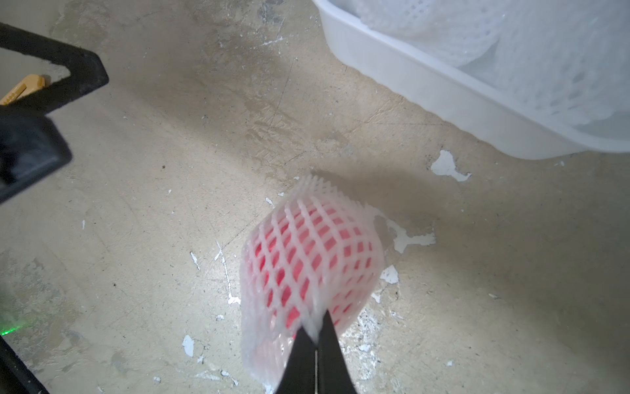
Prompt: Tell me the distance from the viewpoint to pixel (x=311, y=92). Give it in mm. No need to be exact. Leave out the unit.
Response: 209

Prompt: Tell me the distance from the viewpoint to pixel (x=354, y=22). Give it in mm. No need to be exact. Leave out the unit.
Response: 140

Prompt: Tell me the distance from the viewpoint to pixel (x=79, y=81). Give it in mm. No need to be exact. Leave out the unit.
Response: 129

